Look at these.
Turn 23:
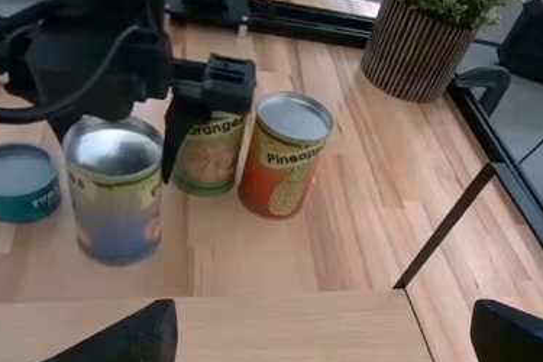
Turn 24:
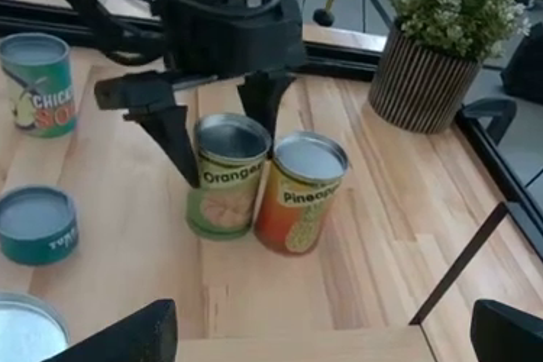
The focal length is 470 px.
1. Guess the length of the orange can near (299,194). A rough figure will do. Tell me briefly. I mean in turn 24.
12 centimetres or so.
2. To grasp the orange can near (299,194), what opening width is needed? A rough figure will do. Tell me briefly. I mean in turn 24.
6 centimetres, roughly.
